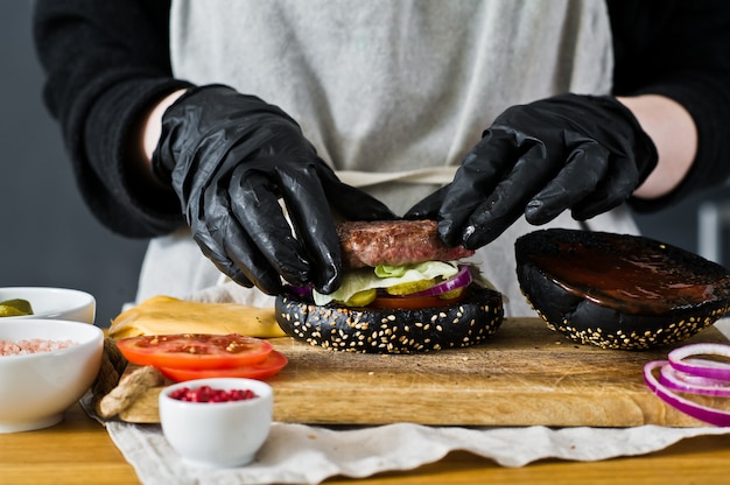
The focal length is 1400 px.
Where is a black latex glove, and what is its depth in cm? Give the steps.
Position in the image: (544, 169)
Endpoints: (406, 216), (641, 129)
Span in the image = √((641 − 406)² + (216 − 129)²) = 251 px
True span ≈ 12.8 cm
Depth = focal length × true span / span in the image = 1400 × 12.8 / 251 = 71.4 cm
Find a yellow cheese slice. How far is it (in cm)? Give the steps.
Position in the image: (192, 320)
Endpoints: (113, 320), (274, 320)
Span in the image = 274 − 113 = 161 px
True span ≈ 8.5 cm
Depth = focal length × true span / span in the image = 1400 × 8.5 / 161 = 73.9 cm
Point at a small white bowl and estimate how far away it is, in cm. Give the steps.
Position in the image: (217, 422)
Endpoints: (162, 428), (272, 417)
Span in the image = √((272 − 162)² + (428 − 417)²) = 111 px
True span ≈ 4.5 cm
Depth = focal length × true span / span in the image = 1400 × 4.5 / 111 = 56.8 cm
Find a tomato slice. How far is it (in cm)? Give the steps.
Position in the image: (195, 350)
Endpoints: (119, 349), (271, 351)
Span in the image = √((271 − 119)² + (351 − 349)²) = 152 px
True span ≈ 7.1 cm
Depth = focal length × true span / span in the image = 1400 × 7.1 / 152 = 65.4 cm
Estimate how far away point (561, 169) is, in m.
0.716
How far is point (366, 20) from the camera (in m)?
0.854
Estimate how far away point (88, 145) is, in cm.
91.5
